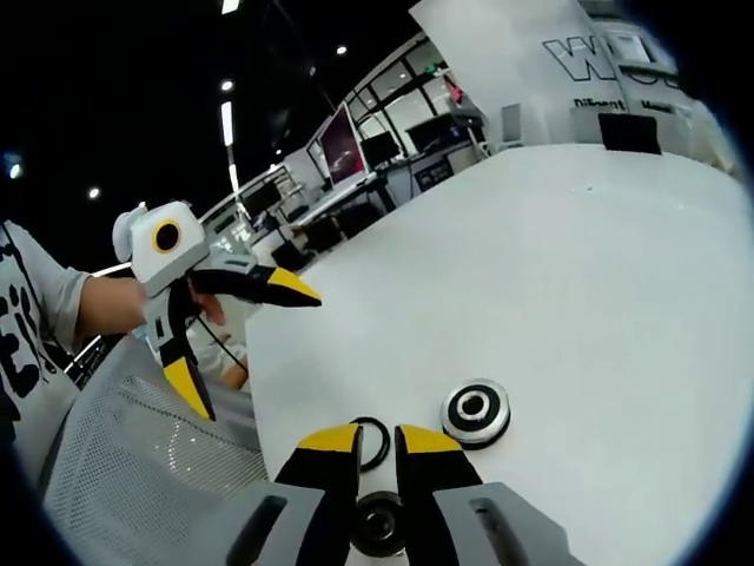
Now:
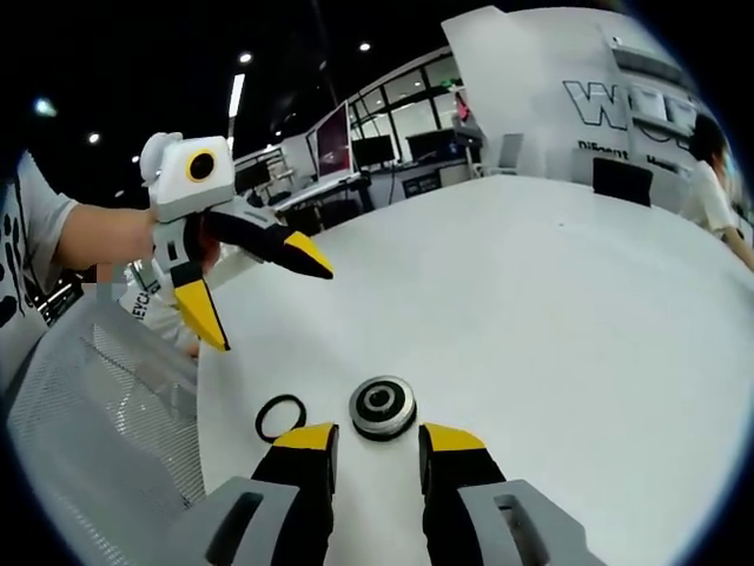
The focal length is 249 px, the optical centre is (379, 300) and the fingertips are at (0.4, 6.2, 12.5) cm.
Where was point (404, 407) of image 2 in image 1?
[500, 412]
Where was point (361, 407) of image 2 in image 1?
[453, 416]
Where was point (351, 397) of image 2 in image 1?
[441, 407]
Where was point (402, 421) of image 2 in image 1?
[498, 427]
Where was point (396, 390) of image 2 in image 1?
[490, 395]
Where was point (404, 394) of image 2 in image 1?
[499, 398]
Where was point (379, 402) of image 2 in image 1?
[474, 410]
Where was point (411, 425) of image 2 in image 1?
[506, 429]
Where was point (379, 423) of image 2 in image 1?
[476, 432]
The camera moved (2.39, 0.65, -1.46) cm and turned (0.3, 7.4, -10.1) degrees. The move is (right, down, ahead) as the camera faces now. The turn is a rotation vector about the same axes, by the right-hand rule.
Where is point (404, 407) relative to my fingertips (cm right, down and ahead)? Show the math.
Match in image 1: (500, 412)
Lens distortion: too large to triangulate
Estimated depth ≈ 13.7 cm
Right of the camera ≈ 1.5 cm
Down from the camera ≈ 6.3 cm
Offset = (right, down, depth) - fingertips = (1.5, 6.3, 13.7) - (0.4, 6.2, 12.5) = (1.1, 0.1, 1.2) cm
Between the fingers? maybe
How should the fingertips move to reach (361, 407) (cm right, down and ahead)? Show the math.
Match in image 1: (453, 416)
Lens distortion: too large to triangulate
Estimated depth ≈ 14.3 cm
Right of the camera ≈ -1.1 cm
Down from the camera ≈ 6.6 cm
Offset = (right, down, depth) - fingertips = (-1.1, 6.6, 14.3) - (0.4, 6.2, 12.5) = (-1.5, 0.4, 1.8) cm
Between the fingers? no
